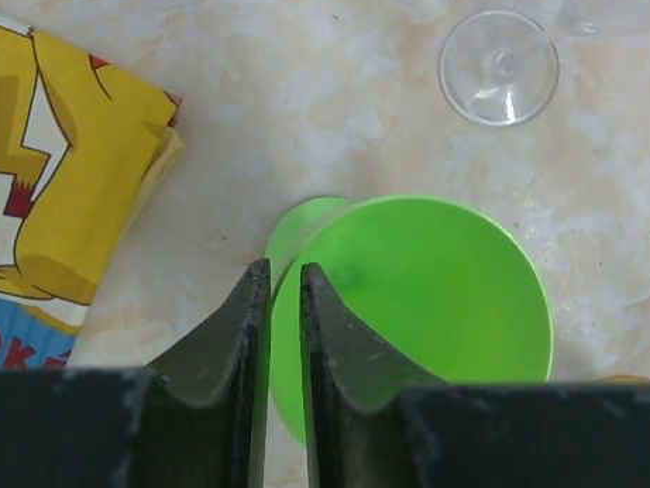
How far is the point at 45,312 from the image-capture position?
296 mm

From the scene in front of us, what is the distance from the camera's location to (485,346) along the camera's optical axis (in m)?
0.177

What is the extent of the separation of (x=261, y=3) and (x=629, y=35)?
8.51 inches

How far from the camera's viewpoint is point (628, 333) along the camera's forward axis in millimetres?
336

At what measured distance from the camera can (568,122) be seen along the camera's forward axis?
326 mm

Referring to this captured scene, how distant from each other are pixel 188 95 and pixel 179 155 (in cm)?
3.6

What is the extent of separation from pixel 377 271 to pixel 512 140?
0.176 m

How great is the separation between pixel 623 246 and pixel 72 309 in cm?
31.7

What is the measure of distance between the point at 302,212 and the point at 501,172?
0.387 ft

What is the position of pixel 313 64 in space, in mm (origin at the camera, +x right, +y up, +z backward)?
(-7, 105, -314)

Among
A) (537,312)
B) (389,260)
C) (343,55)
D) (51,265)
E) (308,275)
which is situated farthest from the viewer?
(343,55)

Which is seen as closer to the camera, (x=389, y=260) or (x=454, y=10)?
(x=389, y=260)

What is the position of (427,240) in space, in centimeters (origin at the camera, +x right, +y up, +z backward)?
(3.3, 0.1, -17.9)

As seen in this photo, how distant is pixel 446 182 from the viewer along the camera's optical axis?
0.324m

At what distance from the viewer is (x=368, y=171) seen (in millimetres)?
321

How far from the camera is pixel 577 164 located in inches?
12.92

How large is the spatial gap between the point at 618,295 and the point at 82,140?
12.51 inches

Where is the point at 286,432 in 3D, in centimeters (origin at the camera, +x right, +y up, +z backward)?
(-2.3, -10.9, -32.6)

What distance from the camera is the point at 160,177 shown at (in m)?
0.305

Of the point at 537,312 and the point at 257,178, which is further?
the point at 257,178

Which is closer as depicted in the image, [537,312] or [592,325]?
[537,312]

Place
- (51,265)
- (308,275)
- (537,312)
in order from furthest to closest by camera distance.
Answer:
(51,265), (537,312), (308,275)

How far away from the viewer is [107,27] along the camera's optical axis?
12.00 inches
